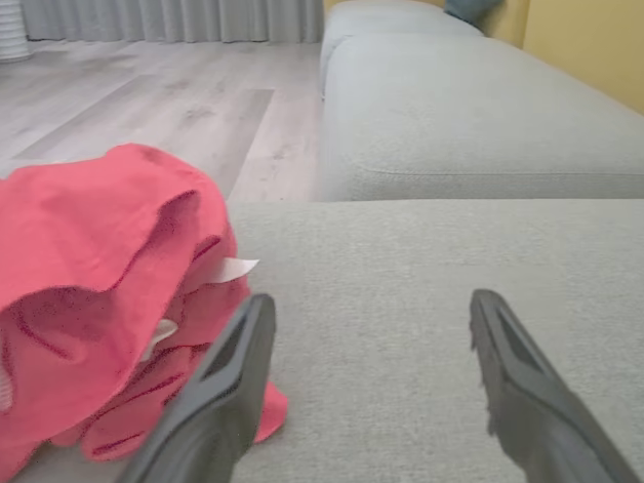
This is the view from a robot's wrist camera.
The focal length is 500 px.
Query: How far from the camera would you say point column 395, row 272 is (m)? Leave out the unit.
Result: 0.359
Query: Looking at this photo, what's the depth of point column 482, row 211 (m)? Leave out the unit.
Result: 0.456
Query: depth from camera for point column 523, row 256
Measure in m. Leave out the unit.
Result: 0.369
Query: Check: point column 219, row 47 nearer than 7 metres to camera? Write 1 for yes and 0 for no.
Result: 1
Query: How far is point column 528, row 111 from where the picture was taken (m)? Leave out the unit.
Result: 0.758
